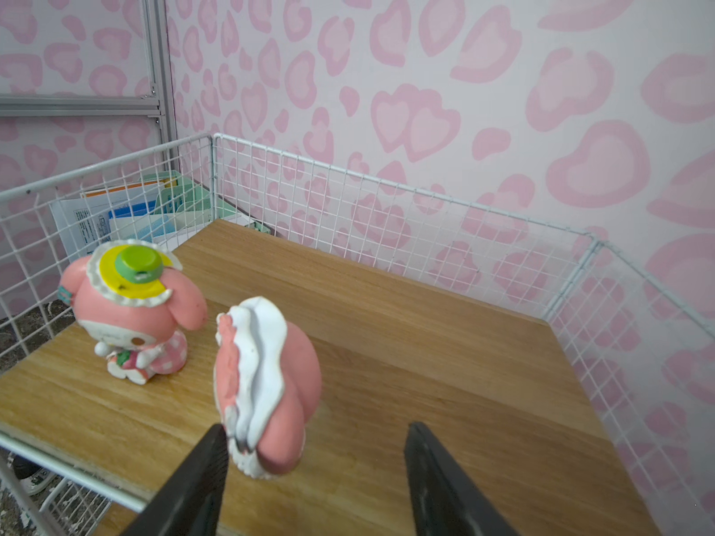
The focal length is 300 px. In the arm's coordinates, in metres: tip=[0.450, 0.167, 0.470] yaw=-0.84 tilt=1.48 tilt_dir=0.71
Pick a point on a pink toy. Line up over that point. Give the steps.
Pink toy: at (266, 385)
Where the gripper would land: (299, 498)
Error right in the image ≈ -0.019 m
Error up in the image ≈ 0.005 m
Image right, in the arm's axes = (cos(yaw), sin(yaw)) = (cos(-0.84), sin(-0.84)) = (0.667, -0.745)
Image up, in the arm's axes = (-sin(yaw), cos(yaw)) = (0.745, 0.667)
Move = error right × image right + error up × image up = -0.019 × (0.667, -0.745) + 0.005 × (0.745, 0.667) = (-0.009, 0.017) m
Target = tip + move = (0.450, 0.167) + (-0.009, 0.017) = (0.441, 0.184) m
Distance to move = √((-0.009)² + 0.017²) = 0.019 m
Lined up to begin with (within 0.02 m)? 0.019 < 0.02, so yes
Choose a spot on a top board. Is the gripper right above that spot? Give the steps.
Top board: at (423, 324)
Where the gripper would land: (299, 498)
Error right in the image ≈ 0.080 m
Error up in the image ≈ 0.104 m
Image right, in the arm's axes = (cos(yaw), sin(yaw)) = (cos(-0.84), sin(-0.84)) = (0.667, -0.745)
Image up, in the arm's axes = (-sin(yaw), cos(yaw)) = (0.745, 0.667)
Move = error right × image right + error up × image up = 0.080 × (0.667, -0.745) + 0.104 × (0.745, 0.667) = (0.131, 0.010) m
Target = tip + move = (0.450, 0.167) + (0.131, 0.010) = (0.581, 0.177) m
Distance to move = √(0.131² + 0.010²) = 0.131 m
Lined up (within 0.02 m)? 0.131 ≥ 0.02, so no
